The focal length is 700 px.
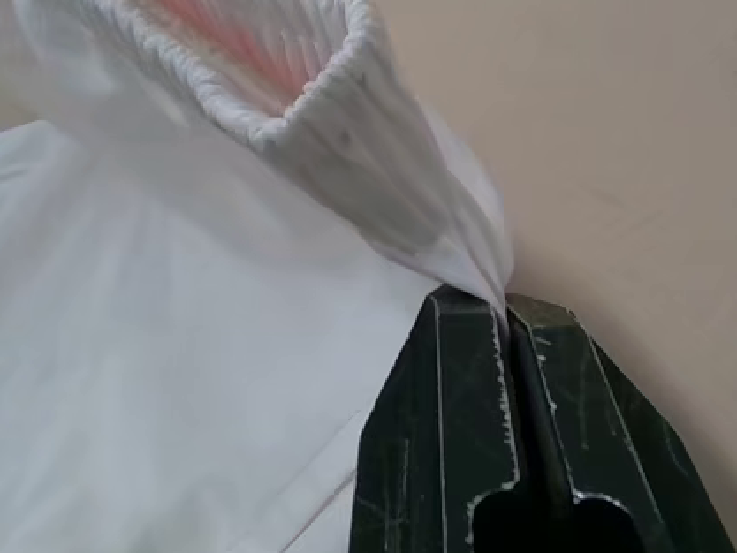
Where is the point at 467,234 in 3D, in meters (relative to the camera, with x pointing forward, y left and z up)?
(0.080, -0.011, 0.005)

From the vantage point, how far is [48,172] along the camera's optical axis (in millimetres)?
251

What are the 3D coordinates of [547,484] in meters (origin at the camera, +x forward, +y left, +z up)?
(0.060, -0.016, -0.018)

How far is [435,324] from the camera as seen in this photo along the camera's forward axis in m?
0.07

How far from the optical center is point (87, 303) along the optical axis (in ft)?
0.71

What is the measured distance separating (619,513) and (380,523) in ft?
0.07

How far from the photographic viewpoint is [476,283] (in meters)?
0.08

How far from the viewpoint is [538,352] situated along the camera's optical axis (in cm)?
6.9

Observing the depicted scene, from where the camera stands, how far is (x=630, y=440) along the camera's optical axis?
0.06m

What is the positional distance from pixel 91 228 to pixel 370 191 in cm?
18.0

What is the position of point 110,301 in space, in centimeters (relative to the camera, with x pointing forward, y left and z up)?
(21.4, 7.6, -0.7)

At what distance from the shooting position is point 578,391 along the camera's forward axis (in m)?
0.07

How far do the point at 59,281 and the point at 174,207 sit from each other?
0.04m

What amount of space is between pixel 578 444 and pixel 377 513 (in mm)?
19

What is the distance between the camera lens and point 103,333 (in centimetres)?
20.8

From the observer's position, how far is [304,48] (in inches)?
3.05
